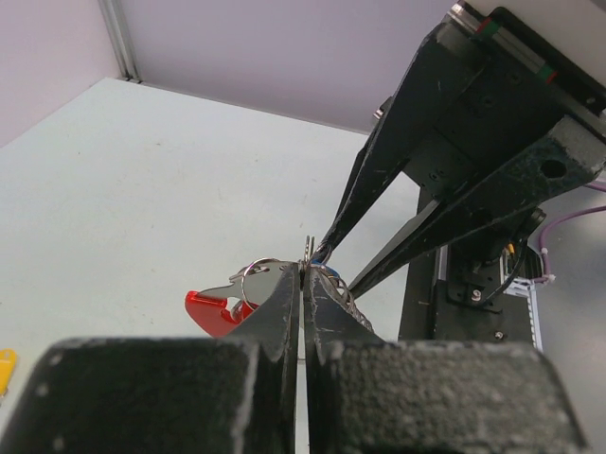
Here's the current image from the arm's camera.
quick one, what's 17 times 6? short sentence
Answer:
17 times 6 is 102.
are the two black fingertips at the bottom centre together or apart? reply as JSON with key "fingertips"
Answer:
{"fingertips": "together"}
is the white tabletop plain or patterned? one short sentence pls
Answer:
The white tabletop is plain, with no obvious pattern.
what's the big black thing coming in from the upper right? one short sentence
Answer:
It's a robot gripper with two tapered black fingers.
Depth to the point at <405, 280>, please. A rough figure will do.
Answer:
510 millimeters
